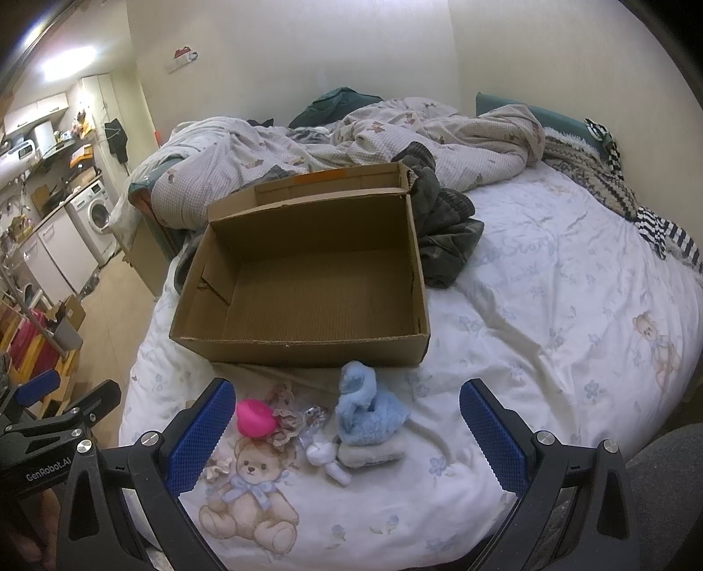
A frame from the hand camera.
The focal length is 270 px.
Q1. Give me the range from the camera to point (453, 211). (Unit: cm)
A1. 37.6cm

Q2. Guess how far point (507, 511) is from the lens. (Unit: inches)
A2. 6.4in

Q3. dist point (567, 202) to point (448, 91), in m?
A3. 1.382m

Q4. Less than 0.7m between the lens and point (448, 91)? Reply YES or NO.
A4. NO

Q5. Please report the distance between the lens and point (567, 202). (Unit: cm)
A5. 51.9cm

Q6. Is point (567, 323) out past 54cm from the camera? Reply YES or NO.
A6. NO

